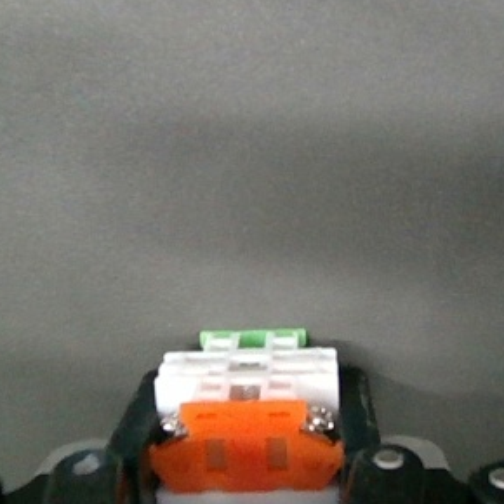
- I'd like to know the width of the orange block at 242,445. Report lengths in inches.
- 0.7 in.
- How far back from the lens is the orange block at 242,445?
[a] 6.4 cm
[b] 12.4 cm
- [b] 12.4 cm
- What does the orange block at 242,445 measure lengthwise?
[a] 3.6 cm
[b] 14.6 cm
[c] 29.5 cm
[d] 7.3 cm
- [a] 3.6 cm
